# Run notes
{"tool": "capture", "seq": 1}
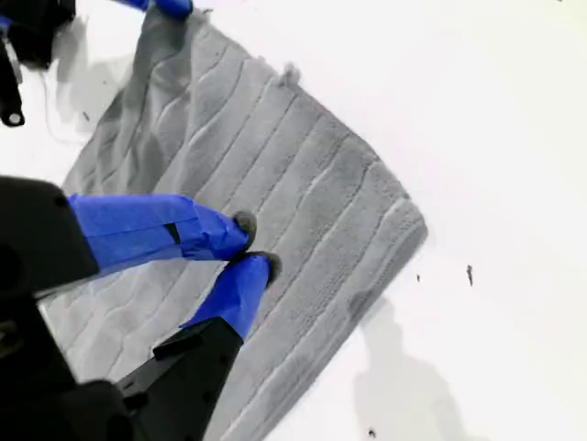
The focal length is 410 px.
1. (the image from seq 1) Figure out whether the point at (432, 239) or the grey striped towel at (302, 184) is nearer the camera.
The closer one is the point at (432, 239).
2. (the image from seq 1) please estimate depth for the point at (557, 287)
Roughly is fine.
Looks like 157 mm.
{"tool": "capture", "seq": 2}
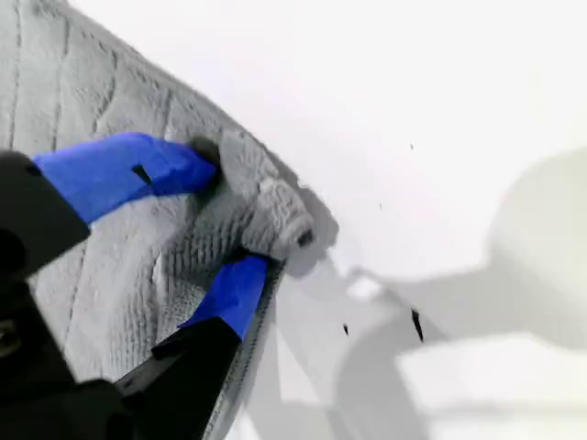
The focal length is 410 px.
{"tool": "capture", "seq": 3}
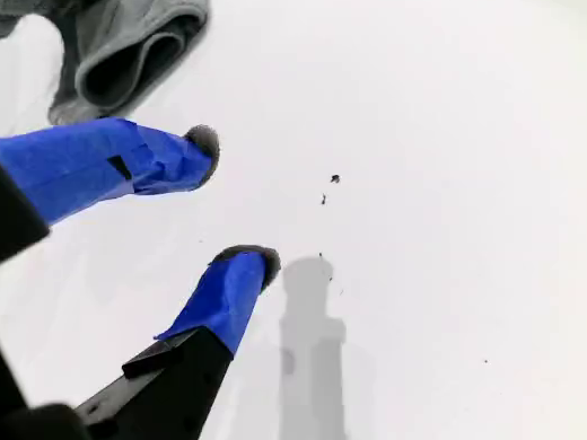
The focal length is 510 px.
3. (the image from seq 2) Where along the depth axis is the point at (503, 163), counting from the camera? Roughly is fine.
It's 93 mm away.
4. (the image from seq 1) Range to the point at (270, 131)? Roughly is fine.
Its depth is about 237 mm.
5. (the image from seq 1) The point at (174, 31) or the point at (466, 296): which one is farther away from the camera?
The point at (174, 31) is the farther one.
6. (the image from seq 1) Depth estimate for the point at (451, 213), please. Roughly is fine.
It's roughly 184 mm from the lens.
